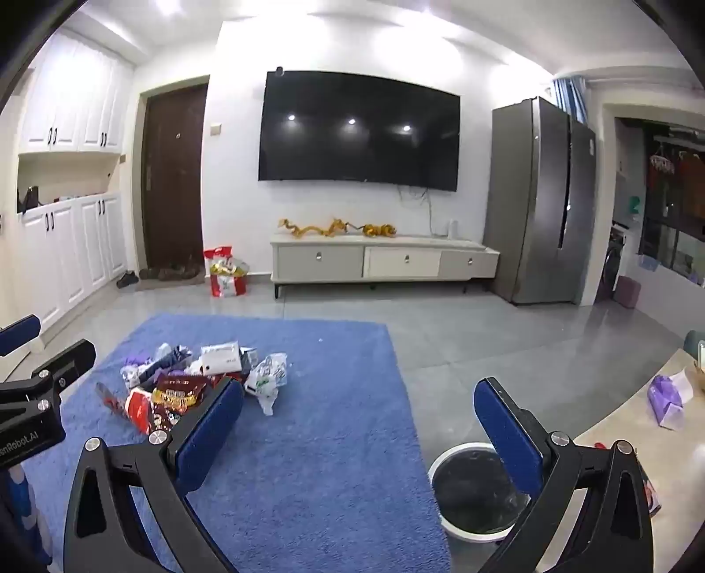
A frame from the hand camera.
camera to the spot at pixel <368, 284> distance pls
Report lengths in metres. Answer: 2.17 metres.
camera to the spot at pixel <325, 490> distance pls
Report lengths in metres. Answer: 0.24 metres.
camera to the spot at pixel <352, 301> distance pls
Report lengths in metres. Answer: 1.88 metres.
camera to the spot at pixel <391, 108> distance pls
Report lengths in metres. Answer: 1.67 metres.
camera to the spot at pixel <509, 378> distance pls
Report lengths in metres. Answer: 1.13 metres.
